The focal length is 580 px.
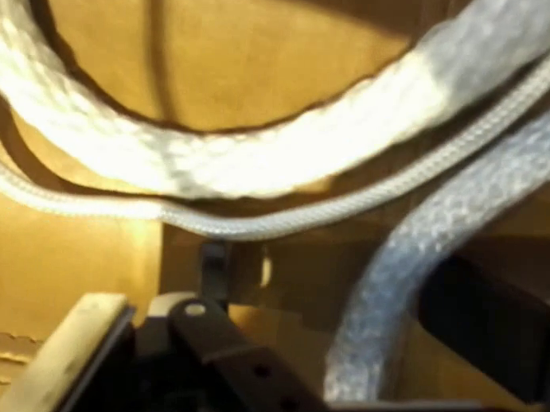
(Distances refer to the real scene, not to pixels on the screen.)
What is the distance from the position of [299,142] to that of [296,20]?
0.089 feet

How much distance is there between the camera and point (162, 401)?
0.114m

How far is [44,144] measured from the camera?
0.150 meters

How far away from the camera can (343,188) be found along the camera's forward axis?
14.6 centimetres

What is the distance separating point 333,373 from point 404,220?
0.045 meters

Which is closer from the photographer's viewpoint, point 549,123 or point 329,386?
point 549,123

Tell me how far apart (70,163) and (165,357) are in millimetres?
66

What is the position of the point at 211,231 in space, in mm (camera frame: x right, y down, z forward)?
(-16, 7, 147)

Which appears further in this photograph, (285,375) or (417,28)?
(417,28)

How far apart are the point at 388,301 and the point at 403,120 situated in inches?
1.72

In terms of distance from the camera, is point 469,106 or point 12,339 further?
point 12,339

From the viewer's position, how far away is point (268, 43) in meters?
0.132

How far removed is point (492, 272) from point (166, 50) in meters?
0.096

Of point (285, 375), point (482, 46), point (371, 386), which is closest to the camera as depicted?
point (285, 375)

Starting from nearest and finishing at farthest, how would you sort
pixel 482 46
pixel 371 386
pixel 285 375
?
pixel 285 375, pixel 482 46, pixel 371 386

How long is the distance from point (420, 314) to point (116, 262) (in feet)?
0.263

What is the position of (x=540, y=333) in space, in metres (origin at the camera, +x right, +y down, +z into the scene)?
(0.052, 0.025, 0.118)

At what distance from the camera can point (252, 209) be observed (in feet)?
0.492

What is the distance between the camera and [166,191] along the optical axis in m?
0.148

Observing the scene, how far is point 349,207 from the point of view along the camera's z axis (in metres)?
0.142

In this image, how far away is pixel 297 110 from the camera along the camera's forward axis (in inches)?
5.36

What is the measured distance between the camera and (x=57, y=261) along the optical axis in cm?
15.6

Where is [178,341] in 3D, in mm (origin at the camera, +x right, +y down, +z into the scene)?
(-19, 26, 112)
